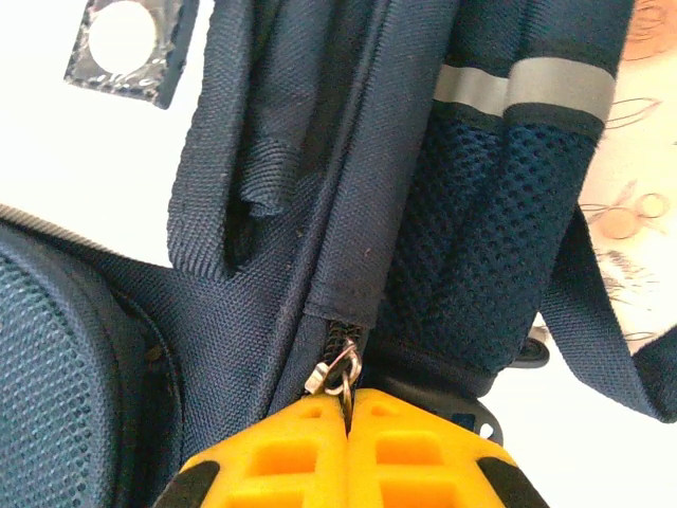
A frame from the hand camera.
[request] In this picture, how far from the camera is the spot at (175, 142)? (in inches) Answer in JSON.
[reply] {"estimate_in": 3.2}
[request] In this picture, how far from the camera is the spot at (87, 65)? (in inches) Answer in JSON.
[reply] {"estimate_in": 3.4}
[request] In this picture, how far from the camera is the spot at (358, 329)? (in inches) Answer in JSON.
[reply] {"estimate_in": 3.3}
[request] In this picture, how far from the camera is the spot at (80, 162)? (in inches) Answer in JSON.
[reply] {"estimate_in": 3.3}
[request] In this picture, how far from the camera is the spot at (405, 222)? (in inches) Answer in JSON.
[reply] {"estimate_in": 3.6}
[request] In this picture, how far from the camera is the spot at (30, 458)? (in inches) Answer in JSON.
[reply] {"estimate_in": 3.0}
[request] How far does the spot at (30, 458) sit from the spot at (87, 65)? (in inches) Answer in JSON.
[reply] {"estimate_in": 3.1}
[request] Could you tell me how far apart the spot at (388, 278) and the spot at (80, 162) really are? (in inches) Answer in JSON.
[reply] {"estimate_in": 2.7}
